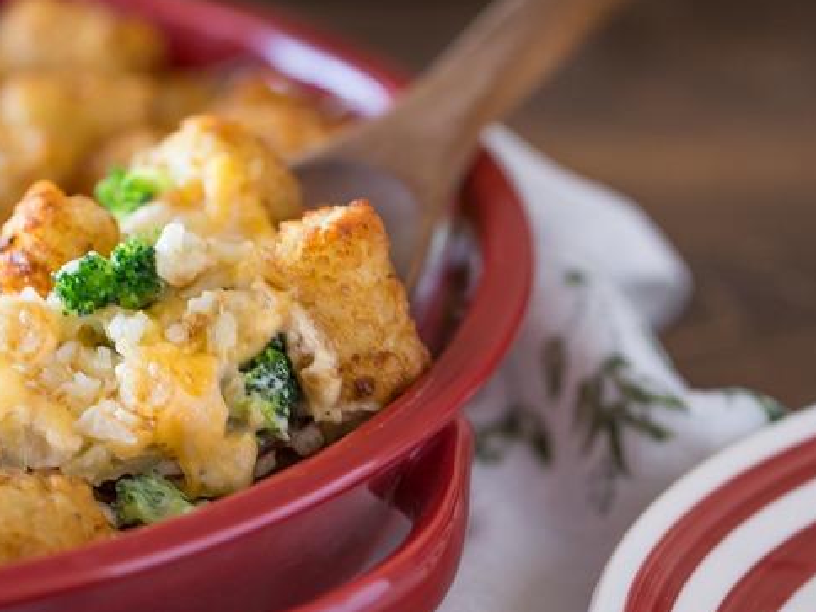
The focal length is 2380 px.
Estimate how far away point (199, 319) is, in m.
0.383
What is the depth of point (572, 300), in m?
0.485
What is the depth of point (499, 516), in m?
0.451
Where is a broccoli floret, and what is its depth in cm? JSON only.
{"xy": [110, 279], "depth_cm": 38.1}
